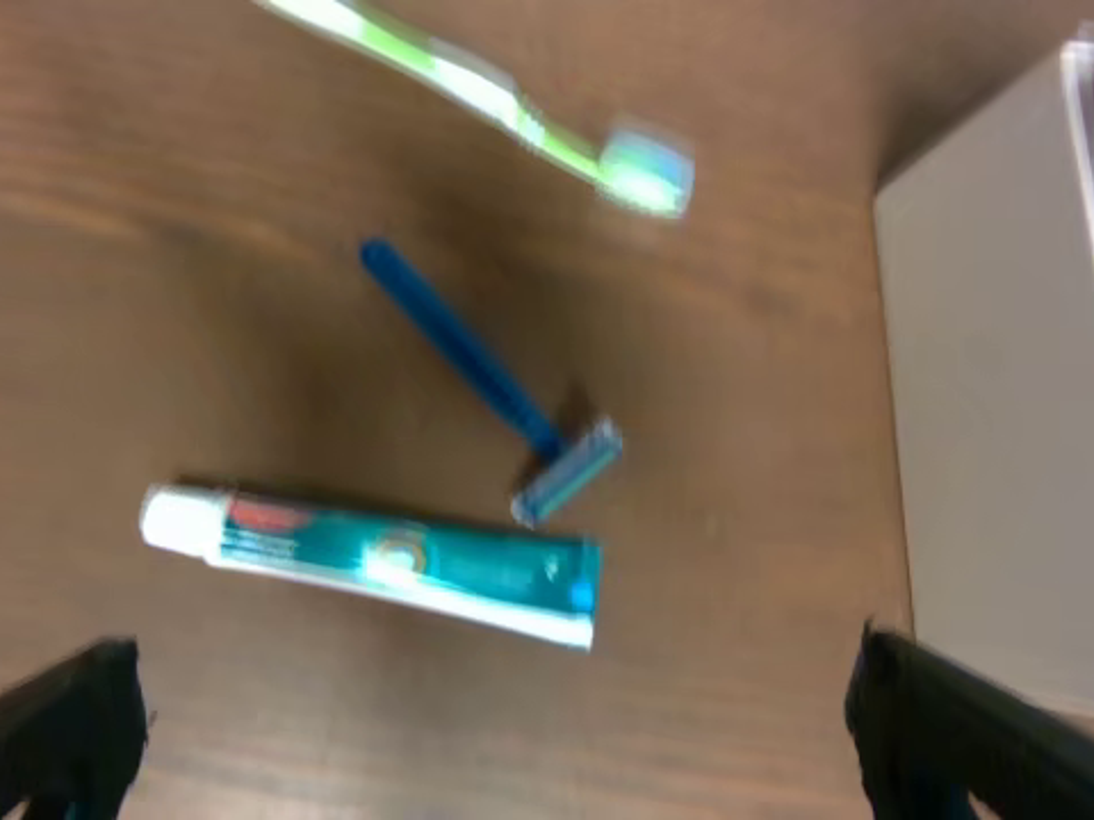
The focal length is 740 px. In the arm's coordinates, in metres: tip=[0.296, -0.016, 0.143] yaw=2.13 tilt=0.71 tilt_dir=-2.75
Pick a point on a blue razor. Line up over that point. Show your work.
Blue razor: at (575, 463)
Going straight down, the gripper lands at: (412, 624)
Offset right in the picture ≈ 0.052 m
Offset up in the picture ≈ 0.053 m
Picture right, in the arm's axes = (cos(yaw), sin(yaw)) = (cos(2.13), sin(2.13)) = (-0.531, 0.848)
Picture up, in the arm's axes = (-sin(yaw), cos(yaw)) = (-0.848, -0.531)
Move = offset right × picture right + offset up × picture up = 0.052 × (-0.531, 0.848) + 0.053 × (-0.848, -0.531) = (-0.073, 0.016) m
Goal = tip + move = (0.296, -0.016) + (-0.073, 0.016) = (0.223, 0.000) m
Length of the move = √((-0.073)² + 0.016²) = 0.075 m
Lined up before moving (within 0.02 m)? 0.075 ≥ 0.02, so no
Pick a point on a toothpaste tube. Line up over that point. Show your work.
Toothpaste tube: at (488, 577)
Going straight down, the gripper lands at: (412, 624)
Offset right in the picture ≈ 0.023 m
Offset up in the picture ≈ 0.015 m
Picture right, in the arm's axes = (cos(yaw), sin(yaw)) = (cos(2.13), sin(2.13)) = (-0.531, 0.848)
Picture up, in the arm's axes = (-sin(yaw), cos(yaw)) = (-0.848, -0.531)
Move = offset right × picture right + offset up × picture up = 0.023 × (-0.531, 0.848) + 0.015 × (-0.848, -0.531) = (-0.025, 0.012) m
Goal = tip + move = (0.296, -0.016) + (-0.025, 0.012) = (0.271, -0.004) m
Length of the move = √((-0.025)² + 0.012²) = 0.028 m
Lined up before moving (within 0.02 m)? 0.028 ≥ 0.02, so no
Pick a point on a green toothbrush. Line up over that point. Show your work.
Green toothbrush: at (641, 169)
Going straight down, the gripper lands at: (412, 624)
Offset right in the picture ≈ 0.084 m
Offset up in the picture ≈ 0.172 m
Picture right, in the arm's axes = (cos(yaw), sin(yaw)) = (cos(2.13), sin(2.13)) = (-0.531, 0.848)
Picture up, in the arm's axes = (-sin(yaw), cos(yaw)) = (-0.848, -0.531)
Move = offset right × picture right + offset up × picture up = 0.084 × (-0.531, 0.848) + 0.172 × (-0.848, -0.531) = (-0.190, -0.020) m
Goal = tip + move = (0.296, -0.016) + (-0.190, -0.020) = (0.106, -0.036) m
Length of the move = √((-0.190)² + (-0.020)²) = 0.191 m
Lined up before moving (within 0.02 m)? 0.191 ≥ 0.02, so no
